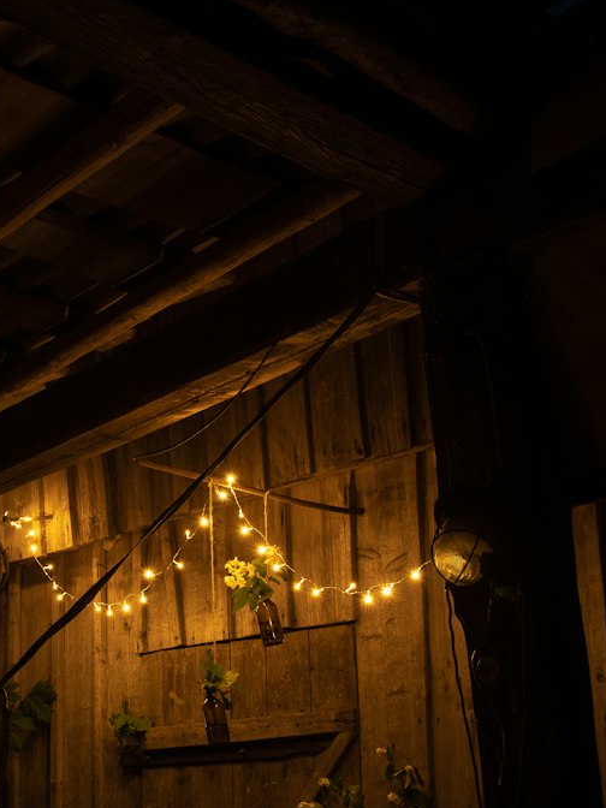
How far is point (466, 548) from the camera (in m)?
3.195
